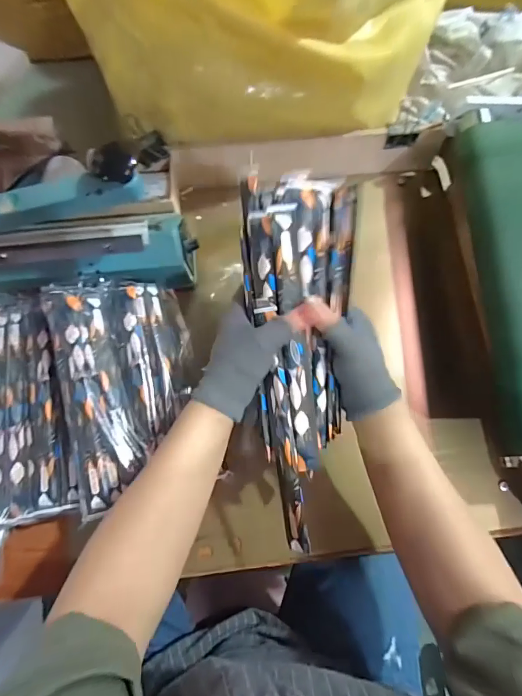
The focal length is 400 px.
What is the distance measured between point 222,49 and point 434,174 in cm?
36.6

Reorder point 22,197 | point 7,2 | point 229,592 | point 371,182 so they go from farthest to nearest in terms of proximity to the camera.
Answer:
point 7,2 > point 229,592 > point 371,182 > point 22,197

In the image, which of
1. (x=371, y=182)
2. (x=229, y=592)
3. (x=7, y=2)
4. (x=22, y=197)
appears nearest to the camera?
(x=22, y=197)

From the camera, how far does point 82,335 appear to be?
44.3cm

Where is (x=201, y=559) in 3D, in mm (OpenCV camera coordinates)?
(-65, 233, 431)

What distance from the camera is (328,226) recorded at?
0.35 m

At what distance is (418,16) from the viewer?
497mm

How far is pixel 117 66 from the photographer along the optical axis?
42.5cm

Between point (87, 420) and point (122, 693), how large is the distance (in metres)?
0.24

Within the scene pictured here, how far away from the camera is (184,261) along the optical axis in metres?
0.48

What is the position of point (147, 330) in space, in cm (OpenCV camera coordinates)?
(-12.9, -1.9, 45.4)

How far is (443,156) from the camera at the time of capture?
594 millimetres

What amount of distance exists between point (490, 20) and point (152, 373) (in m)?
0.83

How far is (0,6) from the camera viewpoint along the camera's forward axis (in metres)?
1.14

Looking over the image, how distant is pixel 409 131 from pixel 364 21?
0.13 metres

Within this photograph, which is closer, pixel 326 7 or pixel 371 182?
pixel 326 7

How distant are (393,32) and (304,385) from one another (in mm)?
439

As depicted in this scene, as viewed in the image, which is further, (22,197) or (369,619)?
(369,619)

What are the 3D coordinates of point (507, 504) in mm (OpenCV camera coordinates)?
(292, 185, 458)

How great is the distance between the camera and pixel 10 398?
1.472ft

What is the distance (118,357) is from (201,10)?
33.6 centimetres

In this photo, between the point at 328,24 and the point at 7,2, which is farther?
the point at 7,2

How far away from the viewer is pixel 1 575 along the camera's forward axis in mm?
436
